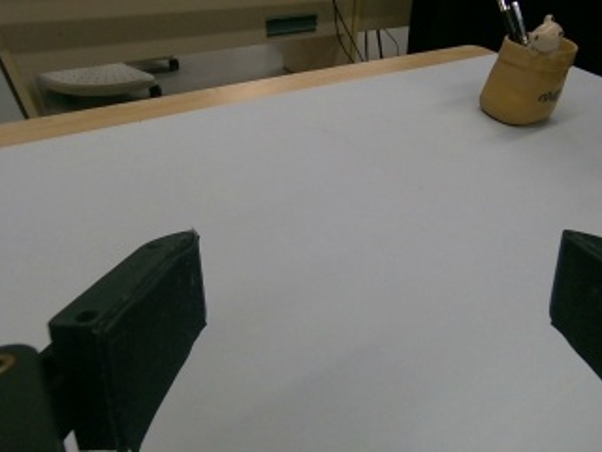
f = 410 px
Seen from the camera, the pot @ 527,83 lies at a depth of 392 millimeters.
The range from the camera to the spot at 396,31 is 1822 millimeters.
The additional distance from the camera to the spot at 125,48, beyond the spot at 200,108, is 854 millimeters.
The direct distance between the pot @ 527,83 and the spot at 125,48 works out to 1284 millimeters.
